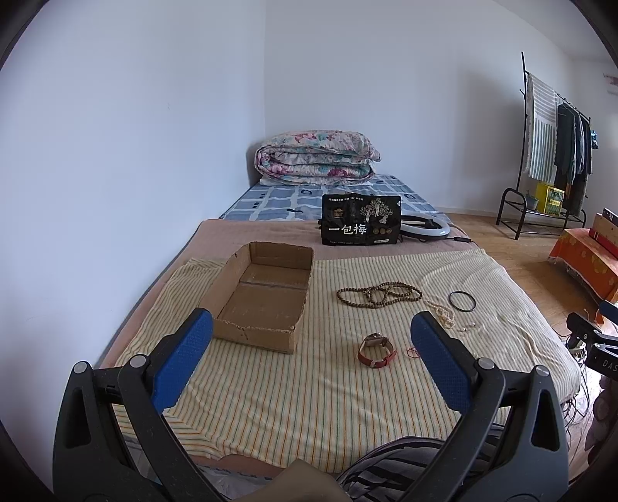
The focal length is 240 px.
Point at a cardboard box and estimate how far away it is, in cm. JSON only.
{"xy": [256, 299], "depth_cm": 46.9}
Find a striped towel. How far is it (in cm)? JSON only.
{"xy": [312, 405], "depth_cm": 27.6}
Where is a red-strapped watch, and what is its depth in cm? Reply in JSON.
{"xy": [374, 338], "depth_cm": 36.0}
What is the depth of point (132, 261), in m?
0.442
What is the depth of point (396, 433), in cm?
22.4
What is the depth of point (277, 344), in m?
0.344
